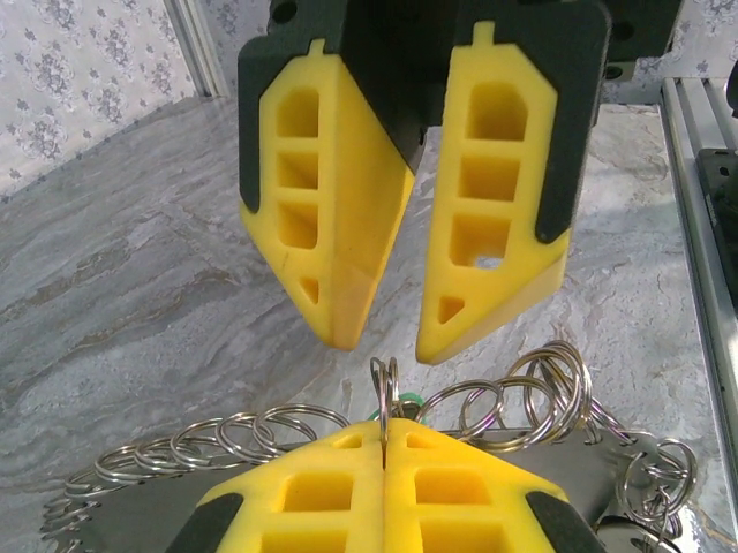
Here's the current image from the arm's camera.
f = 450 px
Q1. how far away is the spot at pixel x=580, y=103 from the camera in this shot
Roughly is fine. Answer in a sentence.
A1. Measured from the camera, the spot at pixel x=580, y=103 is 8 cm away.

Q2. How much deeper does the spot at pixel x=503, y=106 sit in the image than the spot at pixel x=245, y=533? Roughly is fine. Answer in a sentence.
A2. How much farther the spot at pixel x=503, y=106 is than the spot at pixel x=245, y=533 from the camera: 3 cm.

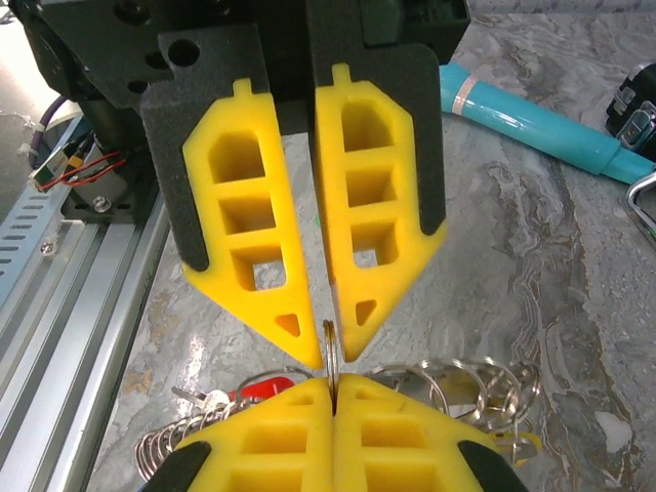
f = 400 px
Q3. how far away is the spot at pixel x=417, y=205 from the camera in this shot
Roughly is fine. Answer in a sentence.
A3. Measured from the camera, the spot at pixel x=417, y=205 is 9 cm away.

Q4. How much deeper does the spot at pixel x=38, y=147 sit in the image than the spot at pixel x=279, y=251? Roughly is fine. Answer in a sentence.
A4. How much farther the spot at pixel x=38, y=147 is than the spot at pixel x=279, y=251 from the camera: 29 cm.

